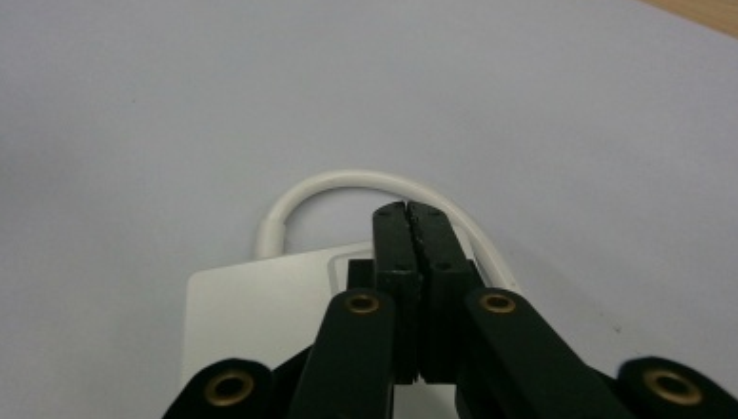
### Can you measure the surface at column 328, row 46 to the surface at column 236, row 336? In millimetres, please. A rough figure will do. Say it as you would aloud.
One hundred fifty-seven millimetres.

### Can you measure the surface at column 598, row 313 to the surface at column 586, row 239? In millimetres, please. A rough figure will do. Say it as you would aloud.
Twenty-eight millimetres.

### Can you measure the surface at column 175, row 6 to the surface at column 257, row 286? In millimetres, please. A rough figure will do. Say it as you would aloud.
Two hundred one millimetres.

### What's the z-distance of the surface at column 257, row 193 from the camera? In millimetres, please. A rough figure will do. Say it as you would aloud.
One hundred sixty-six millimetres.

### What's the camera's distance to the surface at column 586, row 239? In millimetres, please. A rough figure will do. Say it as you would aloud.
One hundred fifty millimetres.

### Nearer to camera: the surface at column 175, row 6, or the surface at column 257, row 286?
The surface at column 257, row 286.

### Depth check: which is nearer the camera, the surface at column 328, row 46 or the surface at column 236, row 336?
The surface at column 236, row 336.

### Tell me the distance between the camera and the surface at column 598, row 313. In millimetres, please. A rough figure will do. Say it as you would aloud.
One hundred thirty-five millimetres.

